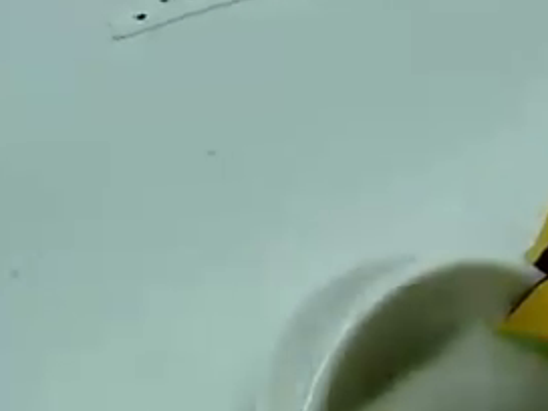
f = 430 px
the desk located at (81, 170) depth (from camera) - 26.5 cm
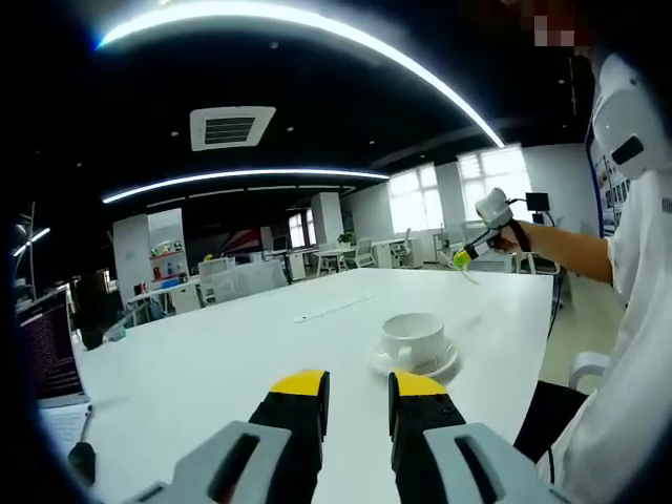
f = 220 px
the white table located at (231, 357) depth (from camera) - 41.6 cm
